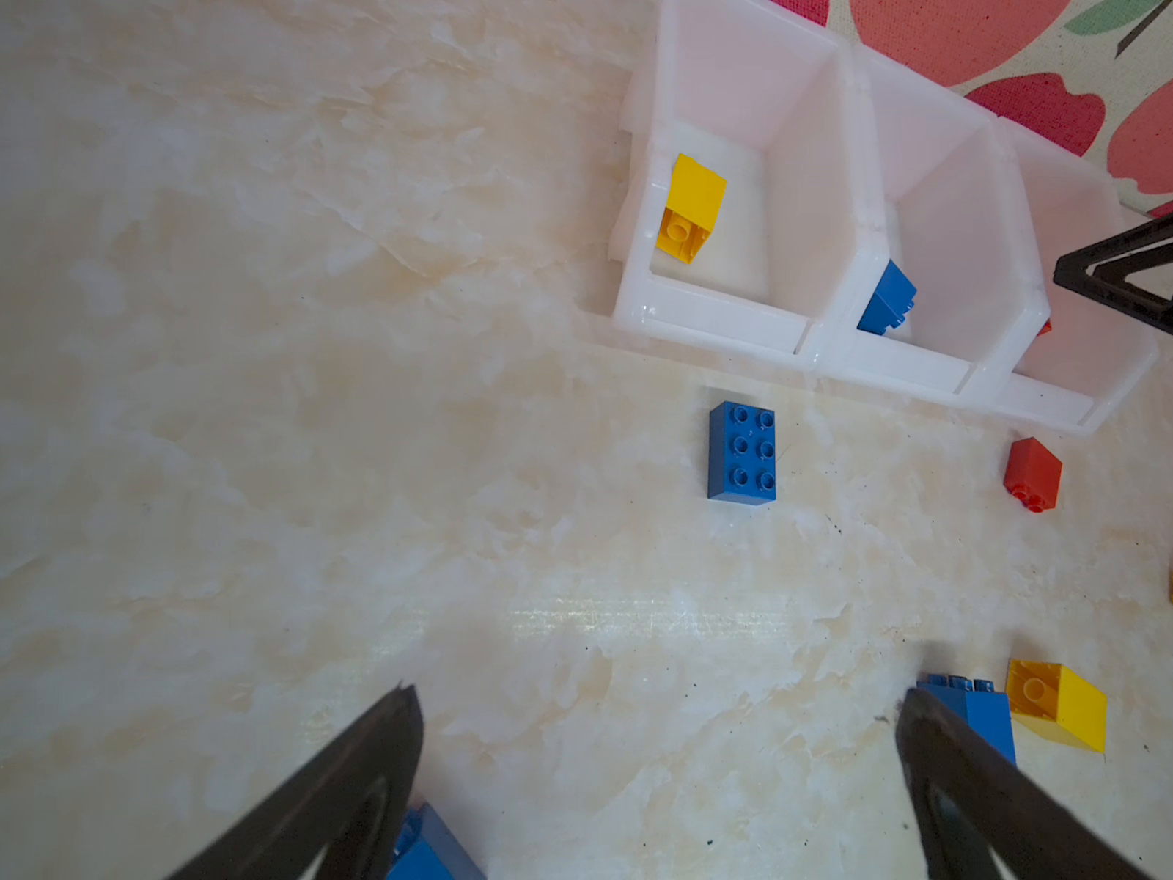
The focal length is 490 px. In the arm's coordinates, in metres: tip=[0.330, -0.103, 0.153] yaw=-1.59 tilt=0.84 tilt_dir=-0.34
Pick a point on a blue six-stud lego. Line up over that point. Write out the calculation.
Blue six-stud lego: at (743, 452)
Spot straight below the gripper: (546, 652)
Offset right in the picture ~ 0.093 m
Offset up in the picture ~ 0.090 m
Picture right, in the arm's axes = (cos(yaw), sin(yaw)) = (cos(-1.59), sin(-1.59)) = (-0.019, -1.000)
Picture up, in the arm's axes = (-sin(yaw), cos(yaw)) = (1.000, -0.019)
Move = offset right * picture right + offset up * picture up = 0.093 * (-0.019, -1.000) + 0.090 * (1.000, -0.019) = (0.088, -0.095) m
Target = tip + move = (0.330, -0.103) + (0.088, -0.095) = (0.418, -0.198) m
Distance to move = sqrt(0.088**2 + (-0.095)**2) = 0.129 m
Lined up already (within 0.02 m)? 0.129 >= 0.02, so no
